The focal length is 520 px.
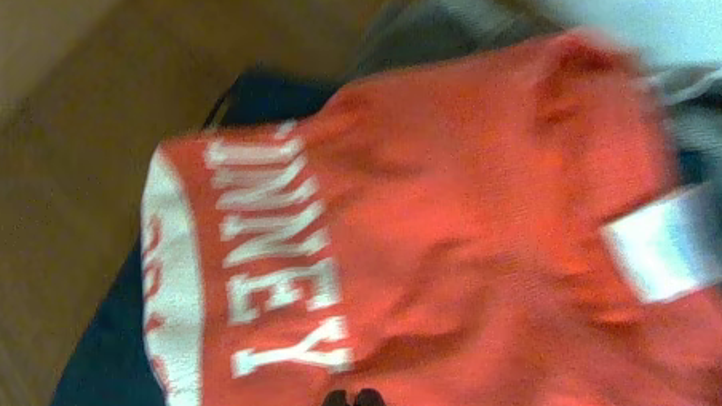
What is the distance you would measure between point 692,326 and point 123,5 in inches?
14.69

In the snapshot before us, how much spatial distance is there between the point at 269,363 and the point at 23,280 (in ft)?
0.66

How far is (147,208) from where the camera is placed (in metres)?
0.22

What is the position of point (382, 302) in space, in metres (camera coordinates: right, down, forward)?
(0.008, 0.039, 0.199)

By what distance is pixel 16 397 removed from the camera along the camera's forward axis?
284 millimetres

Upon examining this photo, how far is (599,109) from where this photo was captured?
214mm

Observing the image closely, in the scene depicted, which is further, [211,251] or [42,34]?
[42,34]

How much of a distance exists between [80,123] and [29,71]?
0.05 metres

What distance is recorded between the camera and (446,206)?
205 millimetres

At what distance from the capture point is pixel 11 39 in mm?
316

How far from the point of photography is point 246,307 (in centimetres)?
19.9

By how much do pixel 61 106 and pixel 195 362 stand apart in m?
0.23

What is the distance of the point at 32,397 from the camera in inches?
11.12

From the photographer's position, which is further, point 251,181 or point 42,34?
point 42,34

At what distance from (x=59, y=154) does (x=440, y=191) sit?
0.829 ft

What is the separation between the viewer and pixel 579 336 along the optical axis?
193 millimetres

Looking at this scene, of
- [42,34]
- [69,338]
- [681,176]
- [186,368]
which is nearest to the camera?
[186,368]

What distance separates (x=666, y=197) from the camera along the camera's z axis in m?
0.20

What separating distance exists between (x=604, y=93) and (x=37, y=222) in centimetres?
31.9

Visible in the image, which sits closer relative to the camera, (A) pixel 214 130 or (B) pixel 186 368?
(B) pixel 186 368

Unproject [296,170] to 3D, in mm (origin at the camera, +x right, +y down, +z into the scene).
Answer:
(-28, -14, 226)

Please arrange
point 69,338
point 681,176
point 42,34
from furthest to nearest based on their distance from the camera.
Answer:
point 42,34 → point 69,338 → point 681,176

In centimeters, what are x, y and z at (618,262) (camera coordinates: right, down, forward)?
(10.2, 2.4, 20.3)
